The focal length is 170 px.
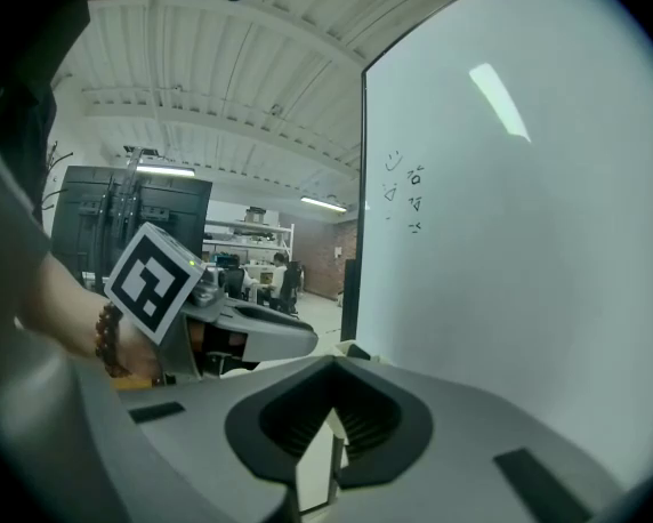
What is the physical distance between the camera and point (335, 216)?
428.4 centimetres

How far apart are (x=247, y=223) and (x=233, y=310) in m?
3.573

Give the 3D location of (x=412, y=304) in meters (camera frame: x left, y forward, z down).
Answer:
(-0.121, 0.221, 0.060)

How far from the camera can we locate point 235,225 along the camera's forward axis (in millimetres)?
3330

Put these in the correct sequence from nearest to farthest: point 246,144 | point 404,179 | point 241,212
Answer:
point 404,179 → point 246,144 → point 241,212

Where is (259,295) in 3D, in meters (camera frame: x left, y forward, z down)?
(1.178, 2.919, 0.587)

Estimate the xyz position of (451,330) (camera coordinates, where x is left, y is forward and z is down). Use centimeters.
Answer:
(-14.7, 16.6, 8.2)

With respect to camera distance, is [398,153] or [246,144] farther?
[246,144]

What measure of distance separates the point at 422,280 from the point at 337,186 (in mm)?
3935

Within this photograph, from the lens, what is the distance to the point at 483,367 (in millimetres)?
124

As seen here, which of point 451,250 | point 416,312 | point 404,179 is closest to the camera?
point 451,250

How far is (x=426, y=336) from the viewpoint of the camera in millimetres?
195

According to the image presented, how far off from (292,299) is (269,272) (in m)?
0.831

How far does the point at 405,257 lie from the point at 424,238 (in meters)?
0.040

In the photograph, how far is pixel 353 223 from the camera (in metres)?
4.125

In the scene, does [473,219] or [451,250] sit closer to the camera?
[473,219]

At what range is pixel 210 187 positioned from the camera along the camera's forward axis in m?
1.111

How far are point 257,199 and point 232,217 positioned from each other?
808mm

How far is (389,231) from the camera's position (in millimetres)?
270

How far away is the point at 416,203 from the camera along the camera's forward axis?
22.6 cm

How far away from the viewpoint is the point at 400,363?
22.5 cm

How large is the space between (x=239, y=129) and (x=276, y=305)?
2.757m
